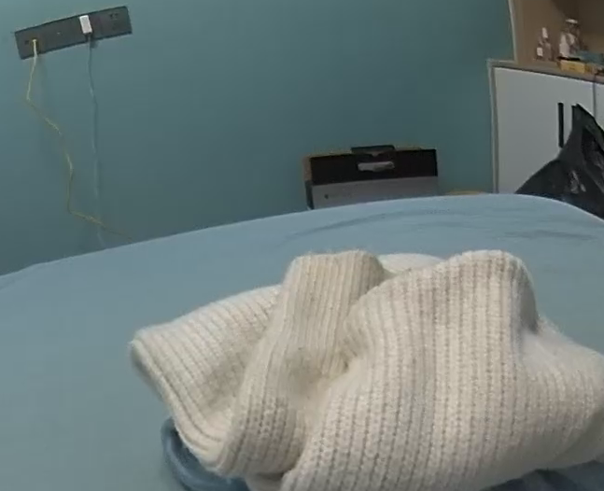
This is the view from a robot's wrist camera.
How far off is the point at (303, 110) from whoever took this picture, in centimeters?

about 192.7 cm

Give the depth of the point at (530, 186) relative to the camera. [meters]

about 1.502 m

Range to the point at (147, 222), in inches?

about 75.9 in

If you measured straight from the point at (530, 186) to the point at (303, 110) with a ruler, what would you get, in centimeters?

about 78.6 cm

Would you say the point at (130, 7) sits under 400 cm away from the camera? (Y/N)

Y

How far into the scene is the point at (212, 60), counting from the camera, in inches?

about 71.1 in

